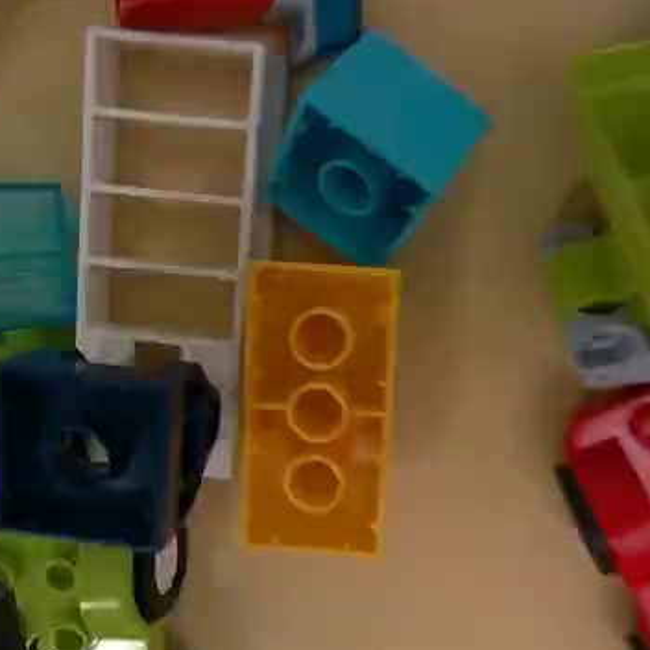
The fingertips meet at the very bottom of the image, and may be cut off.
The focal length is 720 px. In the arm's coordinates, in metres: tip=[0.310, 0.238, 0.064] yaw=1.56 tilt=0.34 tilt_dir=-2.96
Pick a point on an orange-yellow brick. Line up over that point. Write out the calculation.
Orange-yellow brick: pixel (318, 497)
Spot straight below the gripper: (394, 478)
Offset right in the image ≈ -0.017 m
Offset up in the image ≈ -0.005 m
Image right, in the arm's axes = (cos(yaw), sin(yaw)) = (cos(1.56), sin(1.56)) = (0.011, 1.000)
Image up, in the arm's axes = (-sin(yaw), cos(yaw)) = (-1.000, 0.011)
Move = offset right · image right + offset up · image up = -0.017 · (0.011, 1.000) + (-0.005) · (-1.000, 0.011) = (0.005, -0.017) m
Target = tip + move = (0.310, 0.238) + (0.005, -0.017) = (0.315, 0.221) m
Length of the move = √(0.005² + (-0.017)²) = 0.018 m
Lined up before the move (within 0.02 m)? 0.018 < 0.02, so yes
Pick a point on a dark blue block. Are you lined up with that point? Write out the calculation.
Dark blue block: pixel (80, 508)
Spot straight below the gripper: (394, 478)
Offset right in the image ≈ -0.061 m
Offset up in the image ≈ 0.000 m
Image right, in the arm's axes = (cos(yaw), sin(yaw)) = (cos(1.56), sin(1.56)) = (0.011, 1.000)
Image up, in the arm's axes = (-sin(yaw), cos(yaw)) = (-1.000, 0.011)
Move = offset right · image right + offset up · image up = -0.061 · (0.011, 1.000) + 0.000 · (-1.000, 0.011) = (-0.001, -0.061) m
Target = tip + move = (0.310, 0.238) + (-0.001, -0.061) = (0.309, 0.177) m
Length of the move = √((-0.001)² + (-0.061)²) = 0.061 m
Lined up (within 0.02 m)? 0.061 ≥ 0.02, so no
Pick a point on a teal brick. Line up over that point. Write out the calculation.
Teal brick: pixel (401, 111)
Spot straight below the gripper: (394, 478)
Offset right in the image ≈ 0.001 m
Offset up in the image ≈ 0.077 m
Image right, in the arm's axes = (cos(yaw), sin(yaw)) = (cos(1.56), sin(1.56)) = (0.011, 1.000)
Image up, in the arm's axes = (-sin(yaw), cos(yaw)) = (-1.000, 0.011)
Move = offset right · image right + offset up · image up = 0.001 · (0.011, 1.000) + 0.077 · (-1.000, 0.011) = (-0.077, 0.002) m
Target = tip + move = (0.310, 0.238) + (-0.077, 0.002) = (0.233, 0.240) m
Length of the move = √((-0.077)² + 0.002²) = 0.077 m
Lined up before the move (within 0.02 m)? 0.077 ≥ 0.02, so no
